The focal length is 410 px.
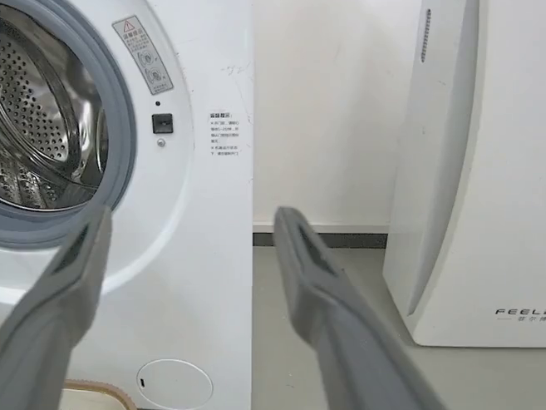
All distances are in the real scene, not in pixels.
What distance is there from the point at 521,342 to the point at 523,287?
0.135m

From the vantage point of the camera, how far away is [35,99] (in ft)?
2.482

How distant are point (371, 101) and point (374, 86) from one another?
30mm

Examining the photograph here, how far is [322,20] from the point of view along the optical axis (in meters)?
0.859

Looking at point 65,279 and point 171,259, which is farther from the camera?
point 171,259

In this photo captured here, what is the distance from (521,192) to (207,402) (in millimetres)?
539

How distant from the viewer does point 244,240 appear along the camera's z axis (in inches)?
18.93

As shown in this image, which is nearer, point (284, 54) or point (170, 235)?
point (170, 235)

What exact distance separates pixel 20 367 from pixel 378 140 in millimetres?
967

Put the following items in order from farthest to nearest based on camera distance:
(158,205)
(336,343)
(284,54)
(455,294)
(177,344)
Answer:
(284,54)
(455,294)
(177,344)
(158,205)
(336,343)

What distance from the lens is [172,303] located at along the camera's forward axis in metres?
0.521

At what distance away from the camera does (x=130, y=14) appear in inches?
14.90

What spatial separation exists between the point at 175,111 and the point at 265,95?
1.714 ft

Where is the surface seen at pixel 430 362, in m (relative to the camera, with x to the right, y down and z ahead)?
(0.269, 0.275, 0.788)

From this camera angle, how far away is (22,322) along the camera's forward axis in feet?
0.228

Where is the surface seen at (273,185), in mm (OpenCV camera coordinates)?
(0, -47, 1016)

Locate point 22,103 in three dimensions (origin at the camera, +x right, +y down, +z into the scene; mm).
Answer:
(-516, -213, 765)

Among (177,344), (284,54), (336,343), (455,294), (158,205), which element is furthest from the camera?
(284,54)

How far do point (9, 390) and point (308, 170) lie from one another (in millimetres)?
957

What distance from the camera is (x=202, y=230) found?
47.3 centimetres

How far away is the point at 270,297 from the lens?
923 millimetres

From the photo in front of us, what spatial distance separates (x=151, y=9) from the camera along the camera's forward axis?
36.8cm

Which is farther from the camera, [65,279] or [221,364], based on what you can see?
[221,364]
